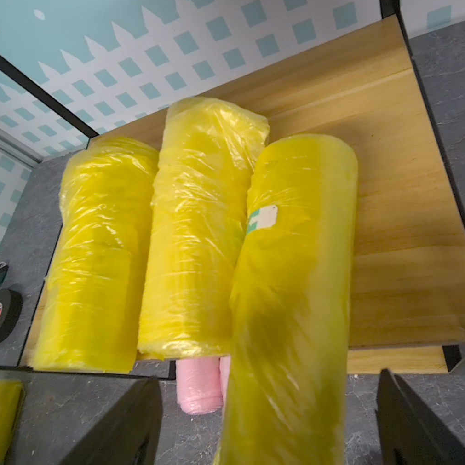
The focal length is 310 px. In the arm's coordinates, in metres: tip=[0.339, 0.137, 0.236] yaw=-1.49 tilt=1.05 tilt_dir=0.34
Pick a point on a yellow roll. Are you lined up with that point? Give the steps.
Yellow roll: at (281, 456)
Spot straight below the gripper: (271, 404)
Offset right in the image ≈ 0.002 m
Offset up in the image ≈ -0.012 m
Image right, in the arm's axes = (cos(yaw), sin(yaw)) = (cos(-1.49), sin(-1.49)) = (0.081, -0.997)
Image up, in the arm's axes = (-sin(yaw), cos(yaw)) = (0.997, 0.081)
Move = offset right × image right + offset up × image up = 0.002 × (0.081, -0.997) + (-0.012) × (0.997, 0.081) = (-0.012, -0.003) m
New position = tip + move = (0.339, 0.137) + (-0.012, -0.003) = (0.327, 0.134) m
Length of the move = √((-0.012)² + (-0.003)²) = 0.012 m
Lined up (within 0.02 m)? 0.012 < 0.02, so yes
